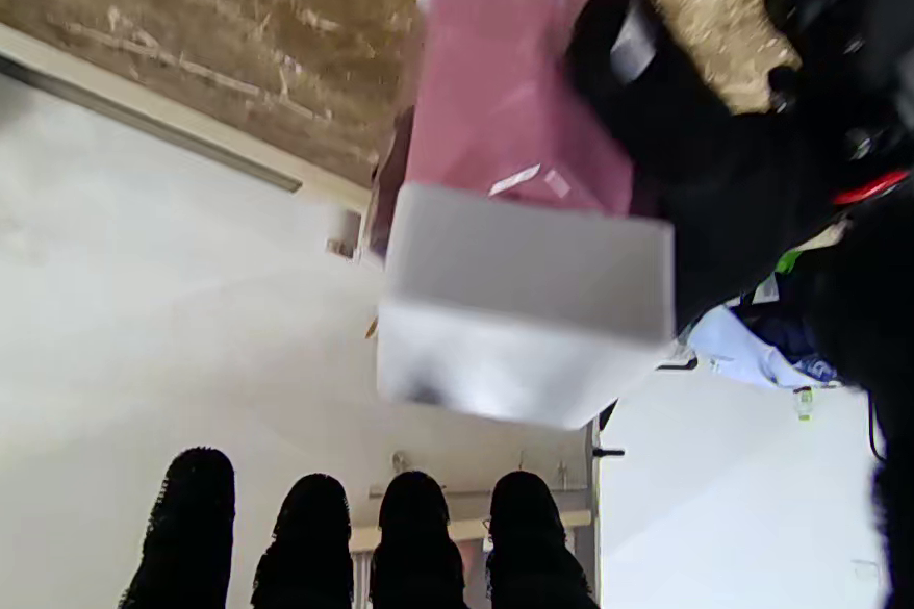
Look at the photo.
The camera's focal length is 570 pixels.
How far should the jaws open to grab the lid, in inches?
around 2.2 inches

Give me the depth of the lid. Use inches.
around 4.2 inches

